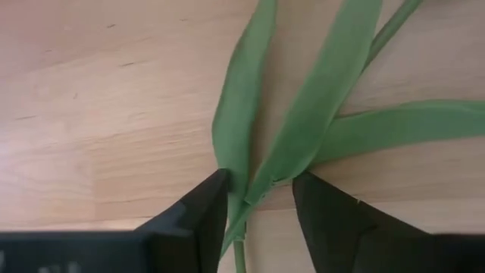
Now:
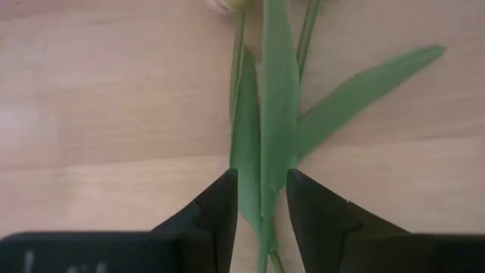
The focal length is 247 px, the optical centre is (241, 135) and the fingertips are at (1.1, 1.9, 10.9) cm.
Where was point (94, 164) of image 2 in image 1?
[129, 218]
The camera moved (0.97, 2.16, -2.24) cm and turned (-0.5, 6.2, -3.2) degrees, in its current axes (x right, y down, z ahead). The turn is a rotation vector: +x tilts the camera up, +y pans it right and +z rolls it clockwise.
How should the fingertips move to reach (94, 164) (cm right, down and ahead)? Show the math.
Match in image 1: (129, 218)
Lens distortion: small
With the camera's turn undone = (129, 218) rotated by (0.5, -6.2, 3.2) degrees = (91, 213)
Parallax in y = 213 − 164 = 49 px
Pixels from centre = 213 − 135 = 78 px
Depth = (focal length × move down − pixels from centre × move ahead) / parallax = (247 × 2.16 − 78 × (-2.24)) / 49 = (533.52 − (-174.72)) / 49 = 708.24 / 49 = 14.5 cm
Right of the camera = (x − centre x) × depth / focal length = (94 − 241) × 14.5 / 247 = -8.6 cm
Down from the camera = (y − centre y) × depth / focal length = (164 − 135) × 14.5 / 247 = 1.7 cm
From the fingertips = (right, down, depth) − fingertips = (-8.6, 1.7, 14.5) − (1.1, 1.9, 10.9) = (-9.7, -0.2, 3.6) cm
Would closing now pinch that exact spot? no
